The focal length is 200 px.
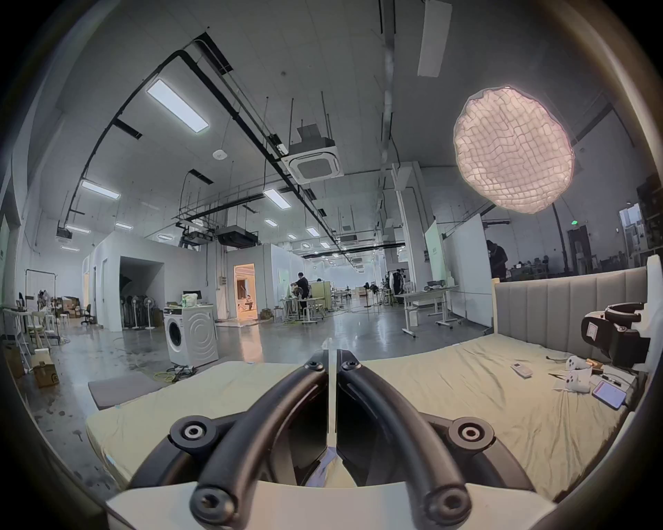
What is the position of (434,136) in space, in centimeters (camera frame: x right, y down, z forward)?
(315.5, -401.0, 467.3)

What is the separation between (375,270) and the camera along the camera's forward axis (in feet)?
24.934

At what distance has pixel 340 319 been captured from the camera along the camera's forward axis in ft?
19.050

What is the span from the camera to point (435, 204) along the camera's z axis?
22.146 feet

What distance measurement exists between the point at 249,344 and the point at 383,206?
274.14 inches

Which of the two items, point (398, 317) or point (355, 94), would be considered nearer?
point (355, 94)

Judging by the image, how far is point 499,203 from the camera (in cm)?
102.3

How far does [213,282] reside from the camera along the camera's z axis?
22.740 feet

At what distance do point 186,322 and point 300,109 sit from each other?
5.043 metres

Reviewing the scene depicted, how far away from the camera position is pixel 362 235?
321.47 inches

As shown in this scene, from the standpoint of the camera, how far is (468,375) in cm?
65.2

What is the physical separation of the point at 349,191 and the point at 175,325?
301.42 inches

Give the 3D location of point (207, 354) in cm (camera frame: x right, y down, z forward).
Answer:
(-177.6, 126.6, 225.8)

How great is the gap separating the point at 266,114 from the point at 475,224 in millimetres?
5155

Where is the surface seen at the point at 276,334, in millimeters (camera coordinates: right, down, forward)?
(-1360, 1685, 4517)

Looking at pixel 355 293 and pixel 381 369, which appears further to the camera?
pixel 355 293

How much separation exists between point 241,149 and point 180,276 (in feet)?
16.394

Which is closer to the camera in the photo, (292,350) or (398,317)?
(292,350)

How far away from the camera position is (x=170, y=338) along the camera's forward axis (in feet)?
6.749

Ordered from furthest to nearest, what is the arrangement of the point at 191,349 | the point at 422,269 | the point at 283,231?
the point at 283,231, the point at 422,269, the point at 191,349

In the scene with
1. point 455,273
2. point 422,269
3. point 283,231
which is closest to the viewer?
point 455,273

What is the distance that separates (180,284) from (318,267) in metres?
5.528

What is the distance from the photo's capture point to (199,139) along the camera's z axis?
3.956 meters
